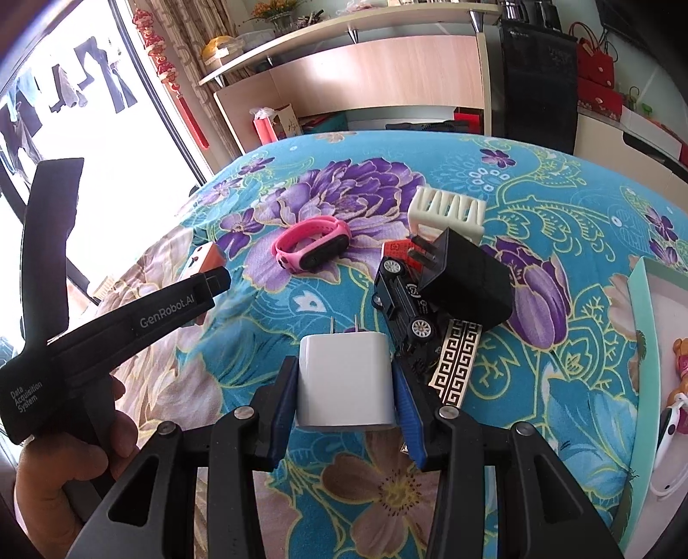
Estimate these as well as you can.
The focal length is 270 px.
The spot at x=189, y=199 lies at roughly 0.387 m from the camera.
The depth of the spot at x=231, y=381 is 0.164 m.
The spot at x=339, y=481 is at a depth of 0.113 m.
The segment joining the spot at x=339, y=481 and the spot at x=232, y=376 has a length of 0.101 m.
